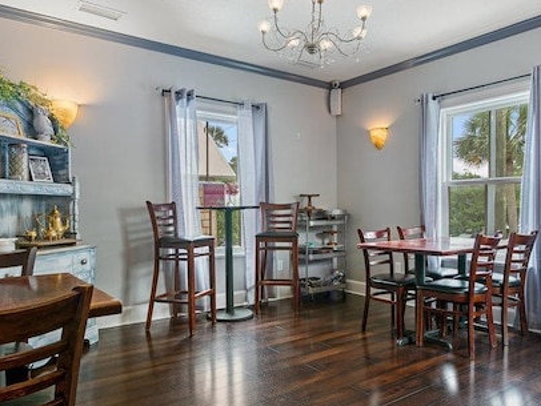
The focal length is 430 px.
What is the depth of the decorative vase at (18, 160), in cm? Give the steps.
Opposite edges: (17, 143), (18, 180)
Actual span ≈ 27.2 cm
Span in the image = √((18 − 17)² + (180 − 143)²) = 37 px
Depth = focal length × actual span ÷ span in the image = 430 × 27.2 ÷ 37 = 316.1 cm
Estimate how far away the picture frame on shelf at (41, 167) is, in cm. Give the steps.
Opposite edges: (41, 155), (41, 181)
Actual span ≈ 20.4 cm
Span in the image = 181 − 155 = 26 px
Depth = focal length × actual span ÷ span in the image = 430 × 20.4 ÷ 26 = 337.4 cm
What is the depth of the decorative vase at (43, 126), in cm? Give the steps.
Opposite edges: (37, 106), (46, 142)
Actual span ≈ 28.8 cm
Span in the image = √((46 − 37)² + (142 − 106)²) = 37 px
Depth = focal length × actual span ÷ span in the image = 430 × 28.8 ÷ 37 = 334.7 cm
